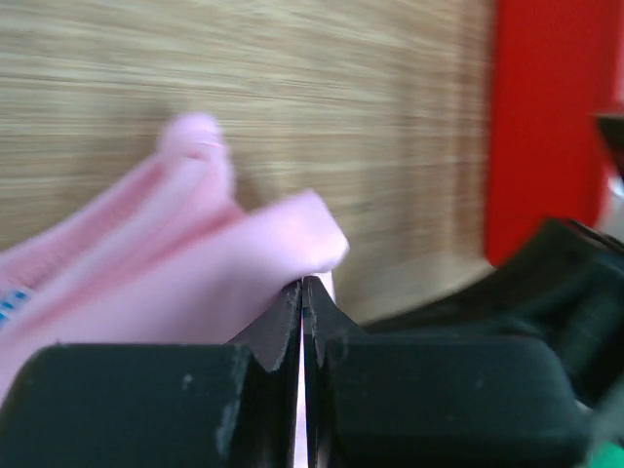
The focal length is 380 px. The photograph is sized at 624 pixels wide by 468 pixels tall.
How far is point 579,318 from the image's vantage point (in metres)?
0.134

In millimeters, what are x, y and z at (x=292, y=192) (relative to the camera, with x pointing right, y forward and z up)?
(-9, 172, 20)

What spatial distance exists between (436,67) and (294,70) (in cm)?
10.6

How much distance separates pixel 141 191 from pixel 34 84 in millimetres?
41

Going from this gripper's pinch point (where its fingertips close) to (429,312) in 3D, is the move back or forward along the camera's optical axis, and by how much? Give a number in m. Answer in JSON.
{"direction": "forward", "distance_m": 0.023}

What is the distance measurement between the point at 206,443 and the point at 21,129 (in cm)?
11.8

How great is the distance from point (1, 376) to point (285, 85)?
142 millimetres

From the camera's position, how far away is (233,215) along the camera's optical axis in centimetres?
15.3

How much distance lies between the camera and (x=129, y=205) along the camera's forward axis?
0.420ft

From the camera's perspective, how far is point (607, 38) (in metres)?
0.206

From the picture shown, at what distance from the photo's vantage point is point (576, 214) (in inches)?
9.14

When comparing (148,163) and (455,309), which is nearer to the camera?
(148,163)

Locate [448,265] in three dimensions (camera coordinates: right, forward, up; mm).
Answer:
(94, 264, -20)

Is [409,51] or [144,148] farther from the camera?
[409,51]

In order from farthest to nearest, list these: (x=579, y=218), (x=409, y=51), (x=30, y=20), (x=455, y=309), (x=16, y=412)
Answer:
(x=579, y=218) > (x=409, y=51) > (x=455, y=309) > (x=30, y=20) > (x=16, y=412)

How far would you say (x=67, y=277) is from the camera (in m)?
0.120

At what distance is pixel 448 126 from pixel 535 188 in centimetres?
7.3

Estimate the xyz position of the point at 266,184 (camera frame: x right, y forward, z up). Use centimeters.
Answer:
(-2.0, 16.2, 2.2)

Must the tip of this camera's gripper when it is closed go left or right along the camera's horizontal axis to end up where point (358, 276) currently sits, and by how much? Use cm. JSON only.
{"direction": "right", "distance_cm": 2.8}

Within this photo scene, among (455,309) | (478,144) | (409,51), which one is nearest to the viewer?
(455,309)

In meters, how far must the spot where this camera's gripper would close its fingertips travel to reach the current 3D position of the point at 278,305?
0.041

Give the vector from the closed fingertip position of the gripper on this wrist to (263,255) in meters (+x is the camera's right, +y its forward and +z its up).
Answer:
(-0.016, 0.003, 0.010)

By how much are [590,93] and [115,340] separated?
27.0cm

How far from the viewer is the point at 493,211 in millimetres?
281

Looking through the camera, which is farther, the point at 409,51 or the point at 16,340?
the point at 409,51

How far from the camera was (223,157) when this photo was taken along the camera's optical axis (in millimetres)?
145

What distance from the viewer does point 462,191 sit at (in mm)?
262
